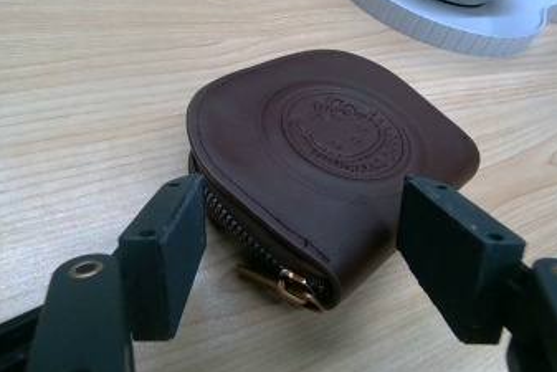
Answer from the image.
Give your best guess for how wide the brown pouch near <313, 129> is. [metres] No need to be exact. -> Approx. 0.08 m
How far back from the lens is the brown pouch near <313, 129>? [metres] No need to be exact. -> Approx. 0.13 m
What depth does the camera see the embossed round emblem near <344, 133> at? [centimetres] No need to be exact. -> Approx. 13 cm
